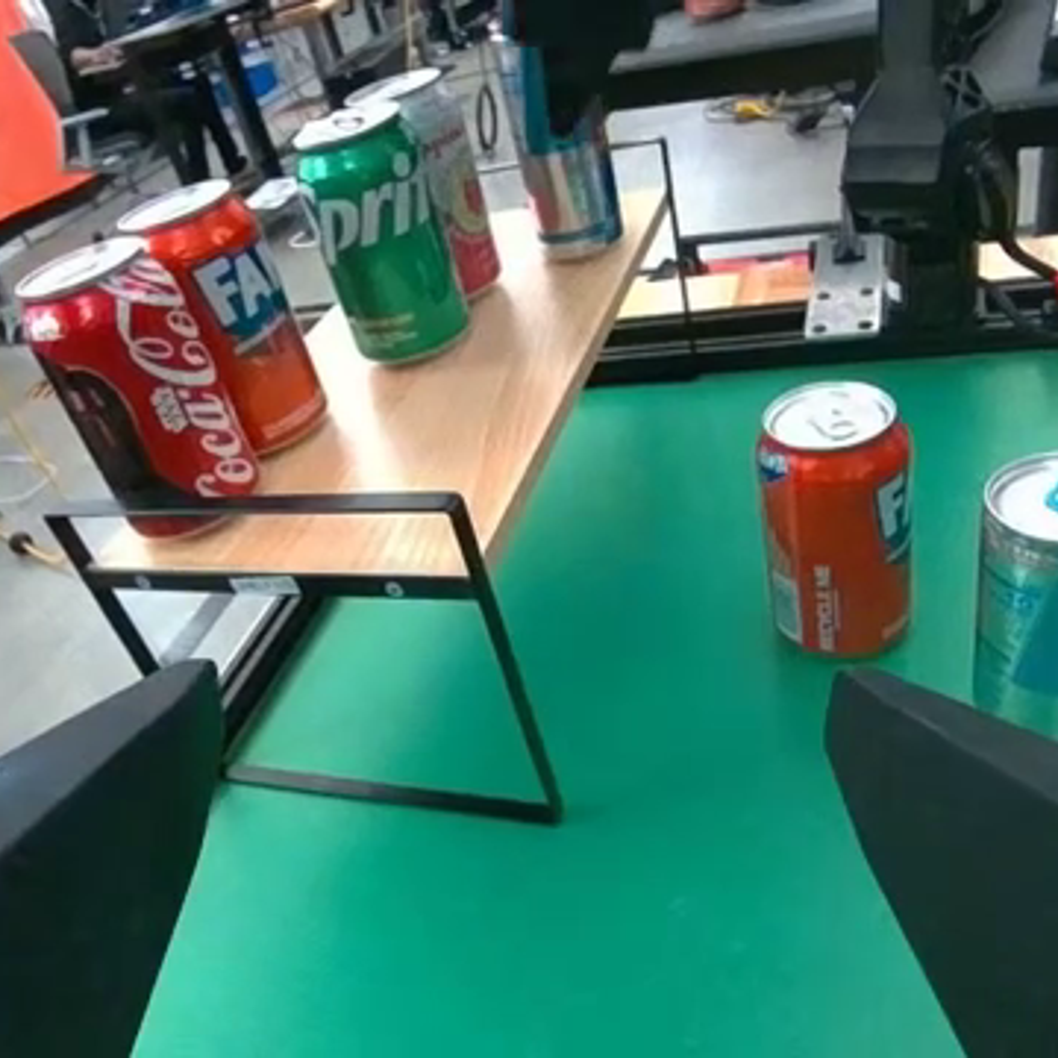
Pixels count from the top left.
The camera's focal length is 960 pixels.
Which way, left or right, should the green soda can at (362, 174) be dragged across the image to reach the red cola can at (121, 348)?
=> Left.
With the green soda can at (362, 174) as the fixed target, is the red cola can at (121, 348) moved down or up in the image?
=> Up.
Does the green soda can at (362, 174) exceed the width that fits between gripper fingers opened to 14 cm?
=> Nope.
